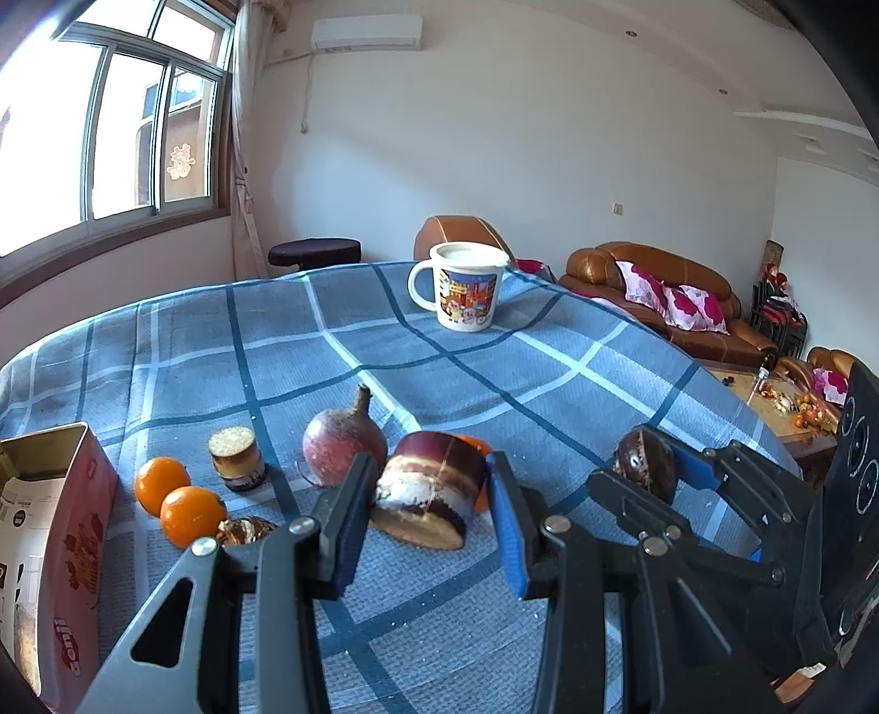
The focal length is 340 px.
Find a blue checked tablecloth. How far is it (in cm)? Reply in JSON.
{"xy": [549, 384], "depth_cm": 32.1}
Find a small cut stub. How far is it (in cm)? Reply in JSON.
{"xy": [237, 458], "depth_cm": 17.2}
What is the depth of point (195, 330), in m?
0.312
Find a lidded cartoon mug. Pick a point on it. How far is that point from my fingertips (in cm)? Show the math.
Where the fingertips would meet: pixel (429, 463), depth ≈ 13.1 cm
Lidded cartoon mug: pixel (465, 286), depth ≈ 38.0 cm
Ahead = object depth - fingertip depth = 38.0 - 13.1 = 24.9 cm
Right of the fingertips ≈ 4.1 cm
Down from the fingertips ≈ -13.9 cm
Distance = √(ahead² + right² + down²) = √(24.9² + 4.1² + (-13.9)²) = 28.8 cm
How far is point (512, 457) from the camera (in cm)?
22.6
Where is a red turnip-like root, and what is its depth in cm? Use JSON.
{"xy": [344, 448], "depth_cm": 17.4}
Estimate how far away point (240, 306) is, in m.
0.351
